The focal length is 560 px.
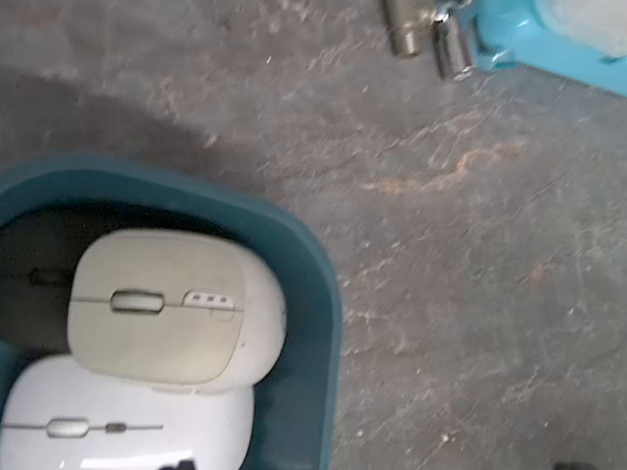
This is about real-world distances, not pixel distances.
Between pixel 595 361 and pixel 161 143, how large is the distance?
40.4 cm

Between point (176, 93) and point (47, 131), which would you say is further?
point (176, 93)

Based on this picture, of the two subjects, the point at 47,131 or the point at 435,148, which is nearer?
the point at 47,131

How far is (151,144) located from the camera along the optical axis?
0.305 meters

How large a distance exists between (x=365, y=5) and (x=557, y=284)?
0.272 m

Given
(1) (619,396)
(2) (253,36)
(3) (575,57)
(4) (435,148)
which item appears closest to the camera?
(2) (253,36)

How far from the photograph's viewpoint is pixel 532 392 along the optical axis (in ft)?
1.419

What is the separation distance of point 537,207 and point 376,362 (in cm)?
21.0

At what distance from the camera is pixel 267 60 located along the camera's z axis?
34.8 centimetres

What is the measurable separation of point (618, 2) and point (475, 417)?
30.0 cm

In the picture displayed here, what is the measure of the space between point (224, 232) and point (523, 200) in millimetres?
279

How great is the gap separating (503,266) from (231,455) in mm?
253

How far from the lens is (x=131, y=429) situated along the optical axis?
26.1 cm

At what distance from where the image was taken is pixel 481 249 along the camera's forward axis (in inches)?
16.72

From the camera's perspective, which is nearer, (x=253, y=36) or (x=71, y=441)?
(x=71, y=441)

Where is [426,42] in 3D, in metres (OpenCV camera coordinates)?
(0.091, -0.143, 0.422)

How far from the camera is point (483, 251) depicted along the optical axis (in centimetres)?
42.4

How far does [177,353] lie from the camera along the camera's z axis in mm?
238

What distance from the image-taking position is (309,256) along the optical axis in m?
0.274

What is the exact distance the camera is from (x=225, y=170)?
32.6 centimetres

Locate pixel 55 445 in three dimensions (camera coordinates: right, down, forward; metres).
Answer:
(-0.105, 0.080, 0.249)

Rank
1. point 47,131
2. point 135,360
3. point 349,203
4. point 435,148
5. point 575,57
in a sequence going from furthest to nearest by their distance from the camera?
point 575,57 > point 435,148 > point 349,203 > point 47,131 > point 135,360

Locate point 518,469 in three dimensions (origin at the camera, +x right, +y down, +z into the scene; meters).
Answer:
(0.154, 0.162, 0.415)
